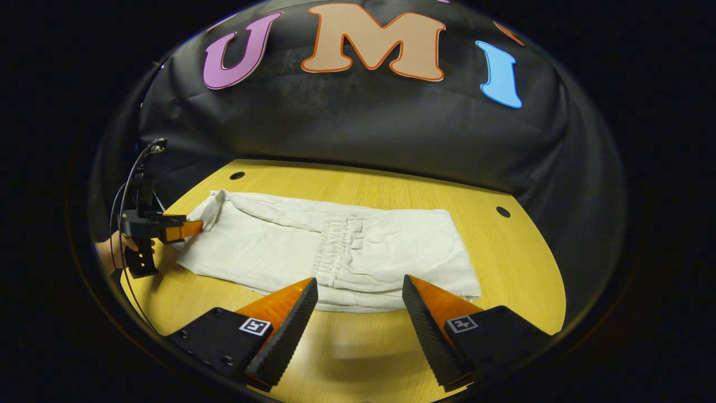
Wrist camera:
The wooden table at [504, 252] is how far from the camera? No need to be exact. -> 0.29 m
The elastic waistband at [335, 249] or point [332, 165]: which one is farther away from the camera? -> point [332, 165]
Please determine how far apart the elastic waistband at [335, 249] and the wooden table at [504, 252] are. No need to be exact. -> 0.37 m
